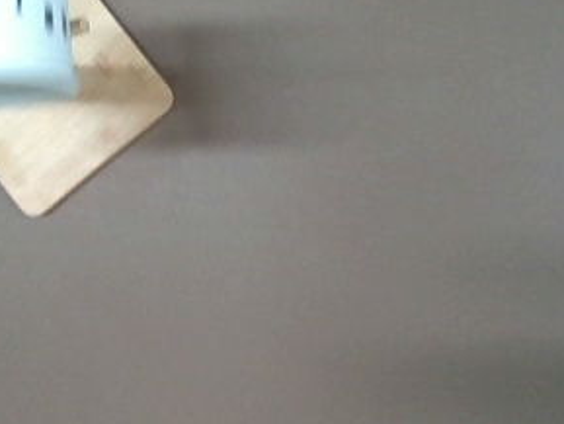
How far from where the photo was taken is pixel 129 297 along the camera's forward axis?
2.047 feet

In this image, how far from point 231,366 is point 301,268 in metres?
0.100

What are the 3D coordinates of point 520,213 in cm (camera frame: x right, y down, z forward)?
(18.4, 0.3, 60.6)

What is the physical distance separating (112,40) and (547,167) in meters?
0.356

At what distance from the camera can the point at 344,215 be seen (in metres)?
0.613

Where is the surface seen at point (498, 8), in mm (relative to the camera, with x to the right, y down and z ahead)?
(164, -154, 604)

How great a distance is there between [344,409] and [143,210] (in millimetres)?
232

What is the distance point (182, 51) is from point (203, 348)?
0.243 metres

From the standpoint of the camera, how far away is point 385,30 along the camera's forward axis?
60.9 centimetres

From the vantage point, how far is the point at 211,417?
622 mm

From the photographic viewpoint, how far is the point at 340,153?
613 mm

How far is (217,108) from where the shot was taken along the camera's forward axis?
617 millimetres

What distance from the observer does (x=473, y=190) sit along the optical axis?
1.994 feet

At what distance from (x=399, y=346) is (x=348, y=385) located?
0.052 m

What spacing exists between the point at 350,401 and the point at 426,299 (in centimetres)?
10.3

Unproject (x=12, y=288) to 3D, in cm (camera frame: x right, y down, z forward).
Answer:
(-23.1, 6.5, 62.9)

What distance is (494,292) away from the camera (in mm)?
608

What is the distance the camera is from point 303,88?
0.613 metres
